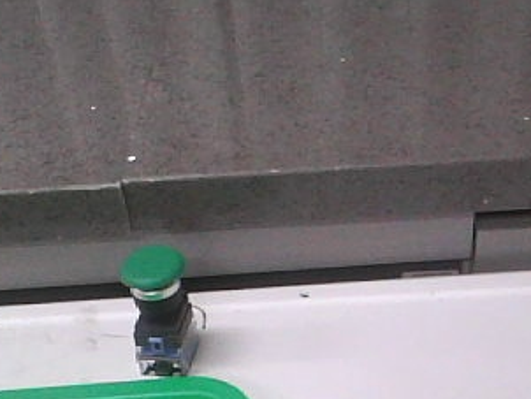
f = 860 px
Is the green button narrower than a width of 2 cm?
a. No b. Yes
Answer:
a. No
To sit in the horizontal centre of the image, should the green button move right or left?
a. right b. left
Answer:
a. right
